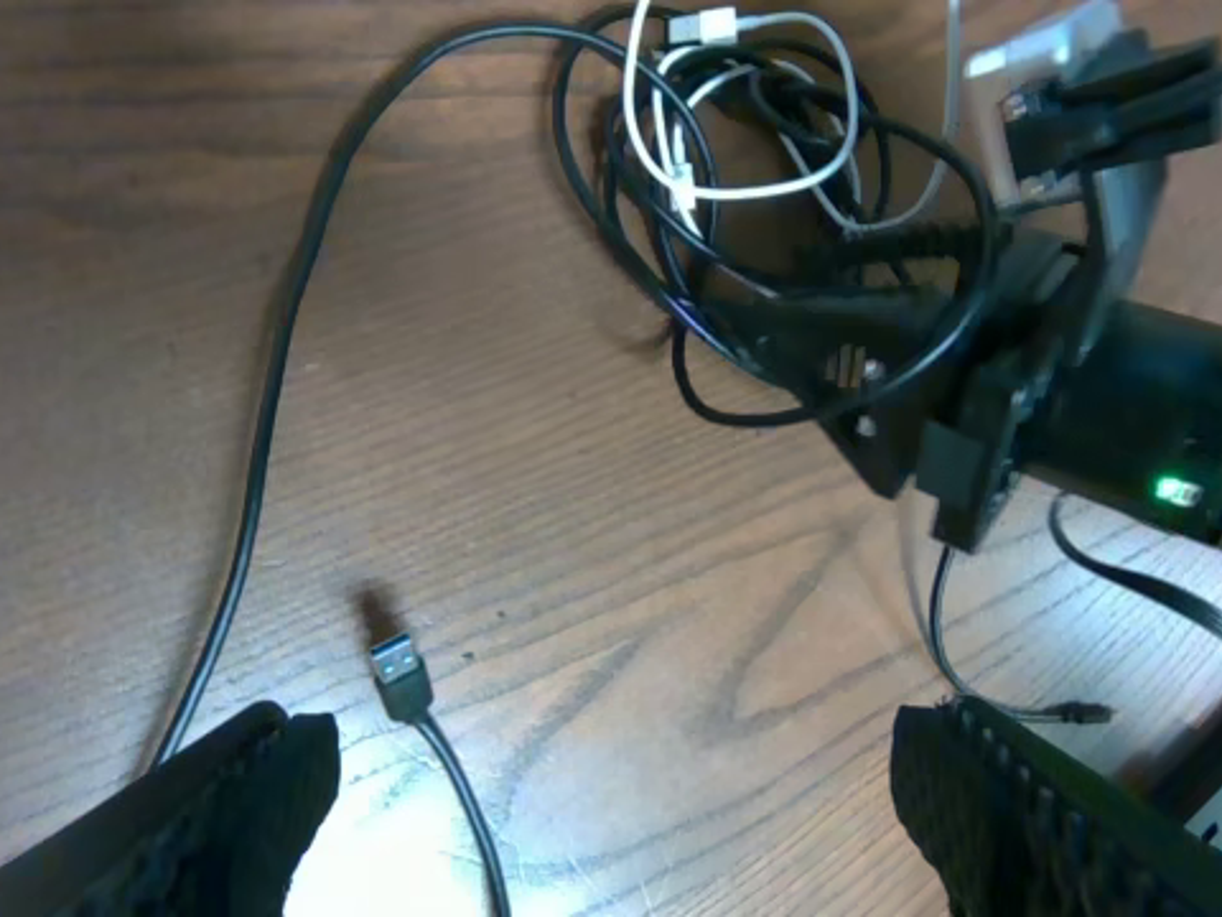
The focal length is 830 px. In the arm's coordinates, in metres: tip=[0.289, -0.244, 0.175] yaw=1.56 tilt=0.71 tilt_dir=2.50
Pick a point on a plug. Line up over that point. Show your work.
Plug: pixel (395, 661)
Going straight down, the gripper lands at: (348, 618)
Error right in the image ~ 0.014 m
Error up in the image ~ -0.014 m
Image right, in the arm's axes = (cos(yaw), sin(yaw)) = (cos(1.56), sin(1.56)) = (0.011, 1.000)
Image up, in the arm's axes = (-sin(yaw), cos(yaw)) = (-1.000, 0.011)
Move = error right * image right + error up * image up = 0.014 * (0.011, 1.000) + (-0.014) * (-1.000, 0.011) = (0.014, 0.014) m
Target = tip + move = (0.289, -0.244) + (0.014, 0.014) = (0.303, -0.230) m
Length of the move = sqrt(0.014**2 + 0.014**2) = 0.01980 m
Lined up to begin with (within 0.02 m)? 0.01980 < 0.02, so yes
